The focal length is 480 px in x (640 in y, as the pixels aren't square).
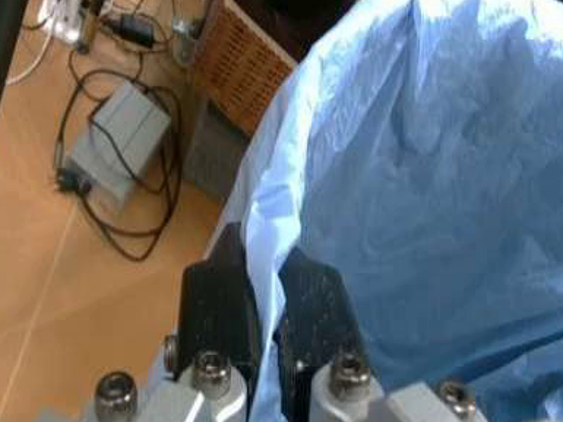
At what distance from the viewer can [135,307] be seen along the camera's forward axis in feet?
2.95

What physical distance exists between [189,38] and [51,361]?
2.597 ft

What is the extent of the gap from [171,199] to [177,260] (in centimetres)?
13.0

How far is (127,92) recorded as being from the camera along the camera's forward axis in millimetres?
1107

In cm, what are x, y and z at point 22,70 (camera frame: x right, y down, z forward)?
(-58.8, -24.2, 102.1)

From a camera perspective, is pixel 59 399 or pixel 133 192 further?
pixel 133 192

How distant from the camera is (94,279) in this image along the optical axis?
2.885 ft

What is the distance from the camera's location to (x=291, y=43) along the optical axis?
1349mm

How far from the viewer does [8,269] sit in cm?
79.1

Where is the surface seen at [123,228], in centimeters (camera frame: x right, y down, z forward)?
(-33.5, 2.7, 97.0)

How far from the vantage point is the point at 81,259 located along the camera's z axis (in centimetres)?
88.4

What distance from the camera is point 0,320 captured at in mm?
742

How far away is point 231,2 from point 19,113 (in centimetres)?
48.7

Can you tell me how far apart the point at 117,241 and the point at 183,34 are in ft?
1.84

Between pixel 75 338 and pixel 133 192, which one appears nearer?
pixel 75 338

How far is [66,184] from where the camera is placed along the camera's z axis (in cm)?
93.0

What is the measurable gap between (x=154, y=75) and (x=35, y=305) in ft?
2.04

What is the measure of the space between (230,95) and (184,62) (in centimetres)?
31.0

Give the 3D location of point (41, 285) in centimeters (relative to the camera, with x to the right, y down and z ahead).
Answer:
(-43.9, 10.2, 81.2)

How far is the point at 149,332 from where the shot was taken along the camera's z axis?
2.926ft
